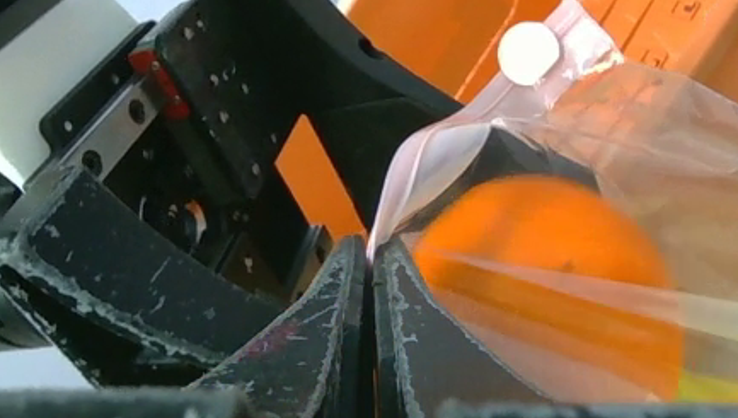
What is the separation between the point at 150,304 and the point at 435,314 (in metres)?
0.055

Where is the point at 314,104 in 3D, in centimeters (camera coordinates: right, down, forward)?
(-1.6, -3.1, 21.8)

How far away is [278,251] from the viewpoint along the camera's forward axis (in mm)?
215

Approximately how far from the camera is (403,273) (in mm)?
120

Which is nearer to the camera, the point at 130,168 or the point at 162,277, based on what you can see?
the point at 162,277

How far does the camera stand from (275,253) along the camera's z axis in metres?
0.213

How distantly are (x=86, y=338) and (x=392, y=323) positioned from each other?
65mm

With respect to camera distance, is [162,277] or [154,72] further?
[154,72]

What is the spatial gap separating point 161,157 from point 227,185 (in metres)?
0.018

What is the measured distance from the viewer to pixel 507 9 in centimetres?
52.2

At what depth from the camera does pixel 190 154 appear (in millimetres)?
188

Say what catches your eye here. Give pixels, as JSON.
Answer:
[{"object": "zip-top bag", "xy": [726, 178]}]

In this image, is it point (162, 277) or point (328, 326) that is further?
point (162, 277)

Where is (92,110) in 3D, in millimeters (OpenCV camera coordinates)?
(-62, -22, 166)

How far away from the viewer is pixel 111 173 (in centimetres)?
16.8

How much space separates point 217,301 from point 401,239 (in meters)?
0.036

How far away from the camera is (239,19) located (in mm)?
202

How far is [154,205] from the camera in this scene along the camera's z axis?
18.4 centimetres
